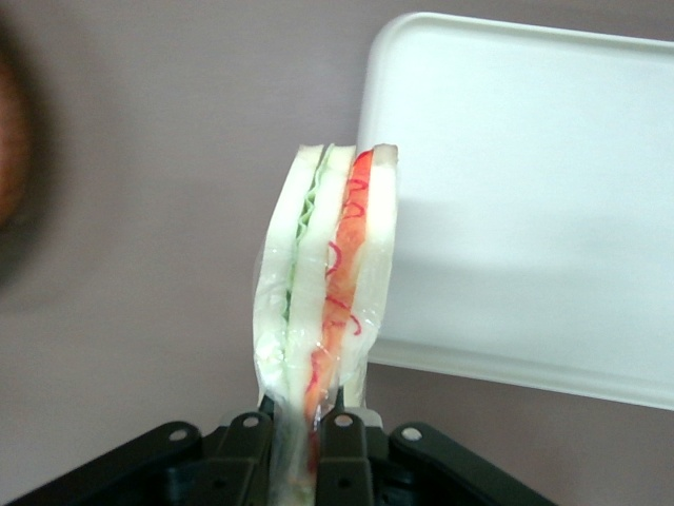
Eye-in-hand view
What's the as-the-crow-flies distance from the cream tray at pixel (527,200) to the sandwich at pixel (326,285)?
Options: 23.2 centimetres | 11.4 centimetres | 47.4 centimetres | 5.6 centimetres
23.2 centimetres
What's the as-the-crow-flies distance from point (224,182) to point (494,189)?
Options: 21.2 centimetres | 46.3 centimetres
21.2 centimetres
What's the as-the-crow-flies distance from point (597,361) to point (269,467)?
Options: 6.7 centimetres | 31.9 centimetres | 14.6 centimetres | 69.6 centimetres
31.9 centimetres
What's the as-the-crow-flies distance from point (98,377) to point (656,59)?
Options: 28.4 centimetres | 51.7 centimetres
51.7 centimetres
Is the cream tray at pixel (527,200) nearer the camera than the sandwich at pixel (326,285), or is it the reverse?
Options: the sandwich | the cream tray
the sandwich
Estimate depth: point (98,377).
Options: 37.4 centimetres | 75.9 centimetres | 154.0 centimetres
37.4 centimetres
